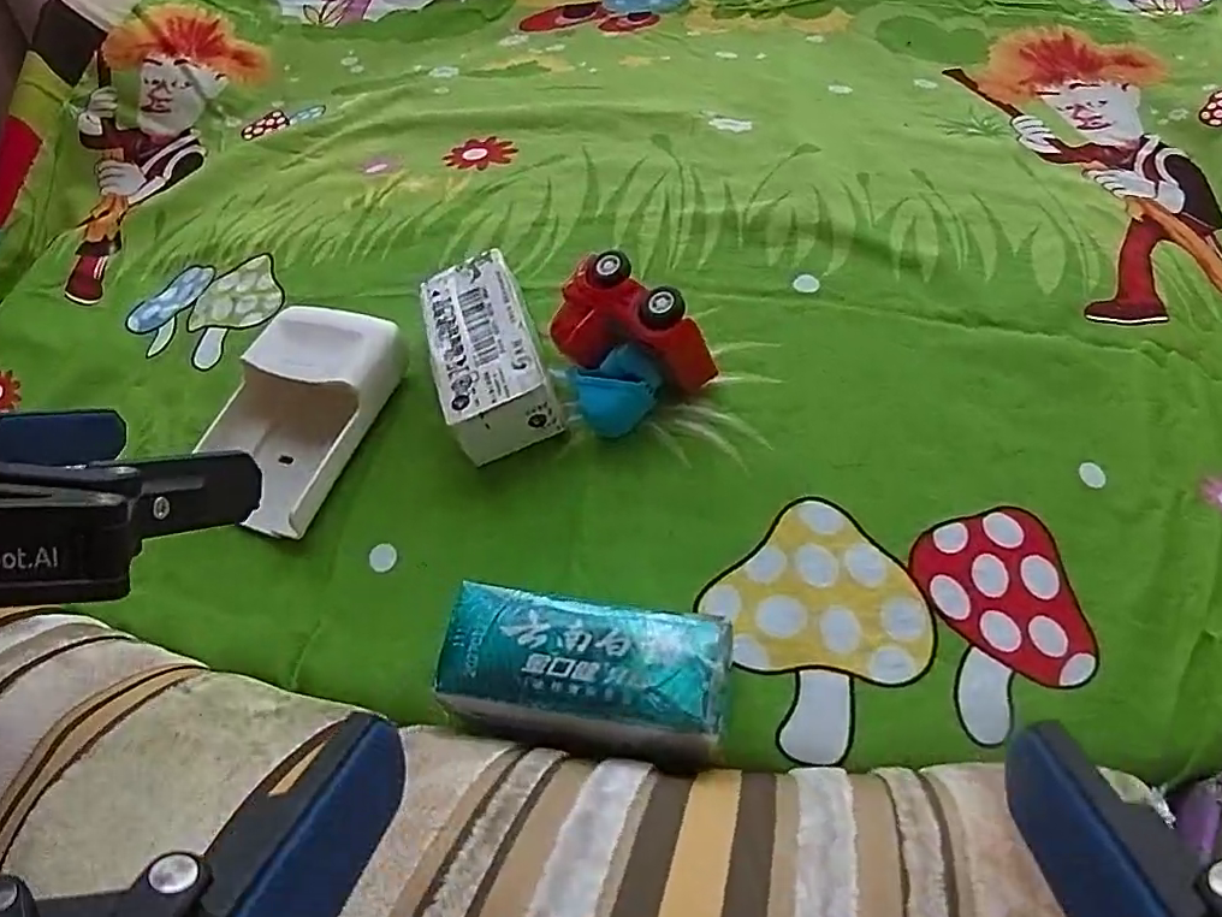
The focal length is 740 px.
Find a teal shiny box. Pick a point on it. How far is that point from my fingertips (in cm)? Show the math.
Where the fingertips would meet: pixel (713, 708), depth ≈ 12.9 cm
Teal shiny box: pixel (588, 670), depth ≈ 16.6 cm
Forward = object depth − fingertip depth = 16.6 − 12.9 = 3.7 cm
Right of the fingertips ≈ -2.8 cm
Down from the fingertips ≈ 0.2 cm
Total distance = √(forward² + right² + down²) = √(3.7² + (-2.8)² + 0.2²) = 4.6 cm
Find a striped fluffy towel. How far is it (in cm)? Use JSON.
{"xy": [648, 911], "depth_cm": 11.1}
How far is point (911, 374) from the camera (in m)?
0.244
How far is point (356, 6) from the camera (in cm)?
41.9
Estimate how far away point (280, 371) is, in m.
0.228
